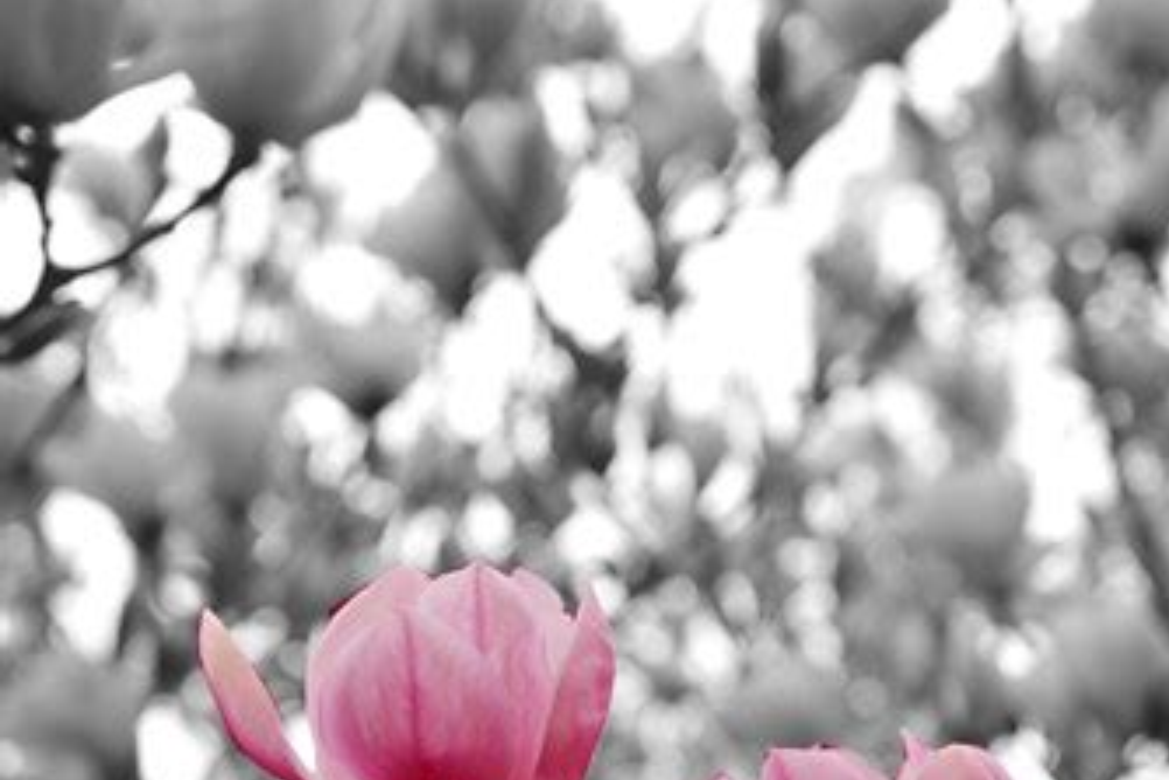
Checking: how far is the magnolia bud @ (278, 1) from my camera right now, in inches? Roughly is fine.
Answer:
Approx. 47 inches.
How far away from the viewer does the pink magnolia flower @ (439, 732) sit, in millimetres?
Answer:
Approx. 866 millimetres.
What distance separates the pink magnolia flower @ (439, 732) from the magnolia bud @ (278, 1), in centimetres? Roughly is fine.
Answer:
Approx. 40 centimetres.
